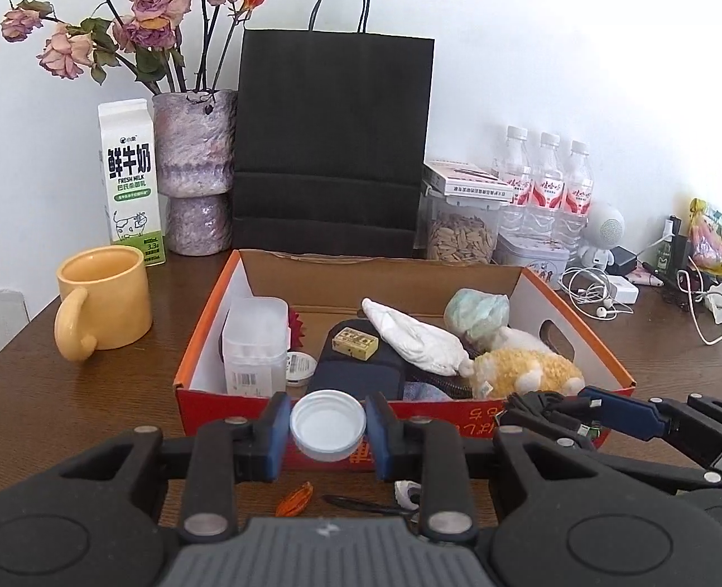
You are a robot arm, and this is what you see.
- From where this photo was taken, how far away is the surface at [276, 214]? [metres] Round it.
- Around 0.56 m.
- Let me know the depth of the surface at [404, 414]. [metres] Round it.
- Depth: 0.24 m.
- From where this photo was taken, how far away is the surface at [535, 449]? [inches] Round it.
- Looks like 3 in.
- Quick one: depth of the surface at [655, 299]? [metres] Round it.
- Its depth is about 0.61 m.
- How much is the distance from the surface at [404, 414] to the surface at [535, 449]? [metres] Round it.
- Roughly 0.16 m in a straight line.
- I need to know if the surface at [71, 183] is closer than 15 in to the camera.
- no
